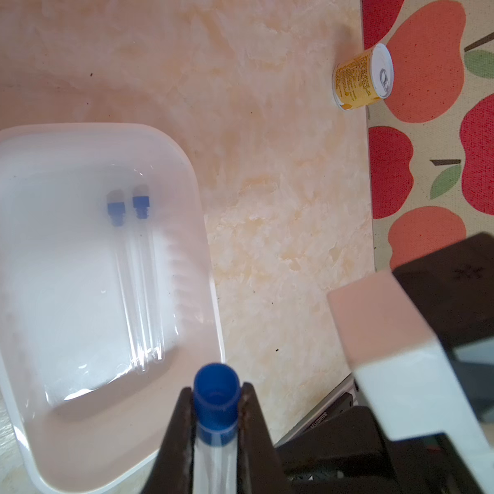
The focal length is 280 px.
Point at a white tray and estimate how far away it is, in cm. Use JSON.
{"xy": [36, 179], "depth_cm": 22.4}
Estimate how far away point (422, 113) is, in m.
0.531
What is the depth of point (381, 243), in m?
0.633
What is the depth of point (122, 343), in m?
0.271
